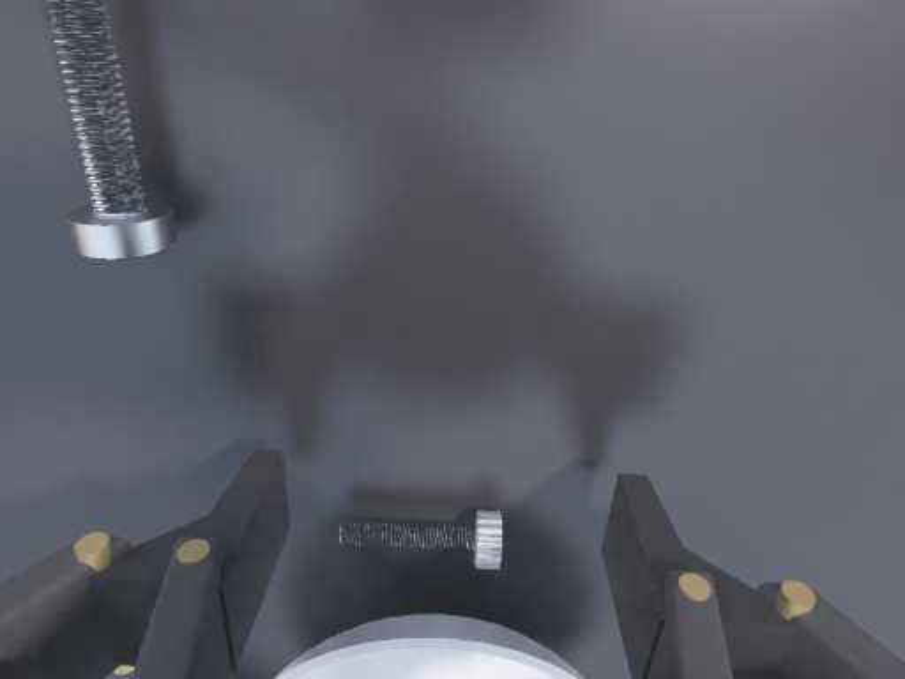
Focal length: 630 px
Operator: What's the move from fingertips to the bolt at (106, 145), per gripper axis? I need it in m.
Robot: left by 0.051 metres, up by 0.067 metres, forward by 0.000 metres
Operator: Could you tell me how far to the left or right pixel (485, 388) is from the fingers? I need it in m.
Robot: right by 0.007 metres
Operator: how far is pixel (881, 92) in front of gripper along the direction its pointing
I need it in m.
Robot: 0.013 metres
